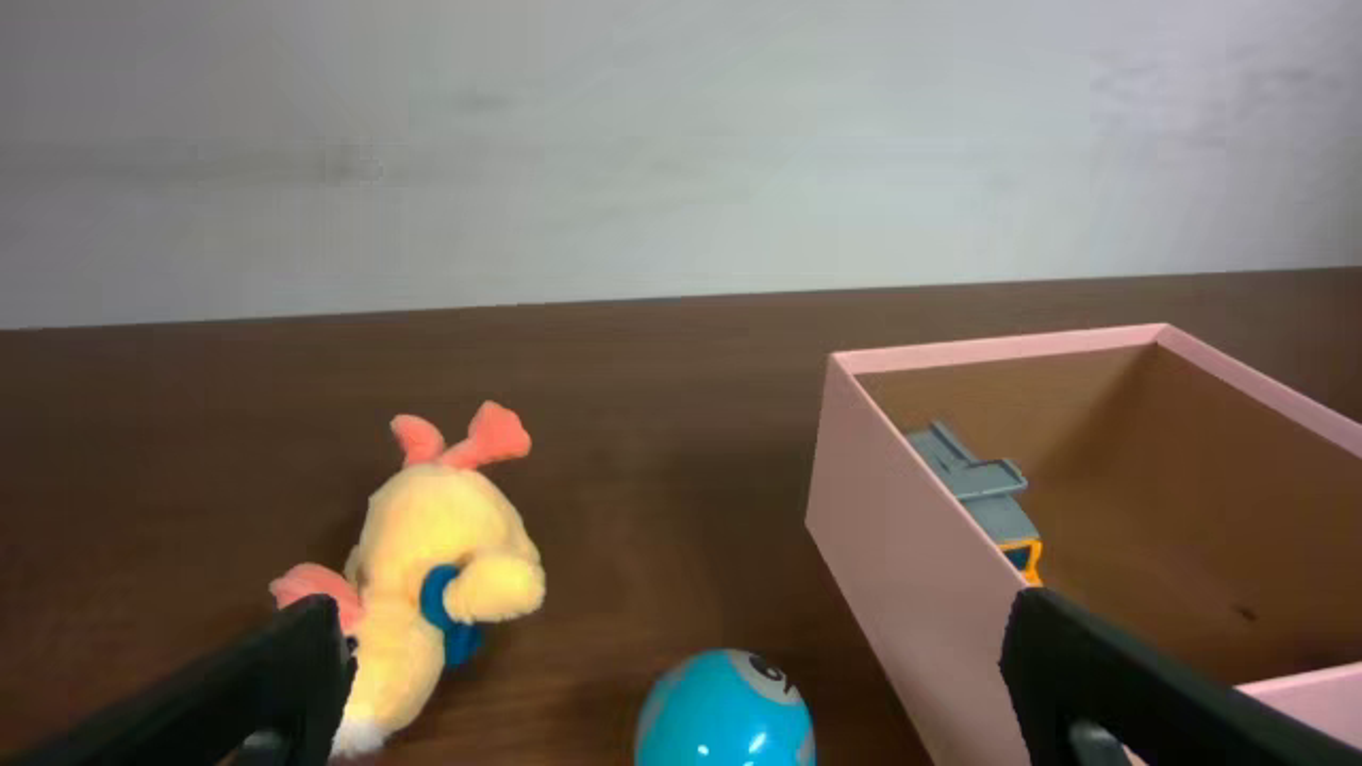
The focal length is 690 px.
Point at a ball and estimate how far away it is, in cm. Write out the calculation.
Position in the image: (726, 713)
Edges: (643, 707), (805, 707)
Apparent size = 805 − 643 = 162 px
Physical size ≈ 5.1 cm
Depth = focal length × physical size / apparent size = 690 × 5.1 / 162 = 21.7 cm
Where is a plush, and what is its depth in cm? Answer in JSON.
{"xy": [441, 564], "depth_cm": 26.8}
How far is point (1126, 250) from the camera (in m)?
0.70
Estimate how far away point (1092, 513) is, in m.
0.37
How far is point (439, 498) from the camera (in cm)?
28.2
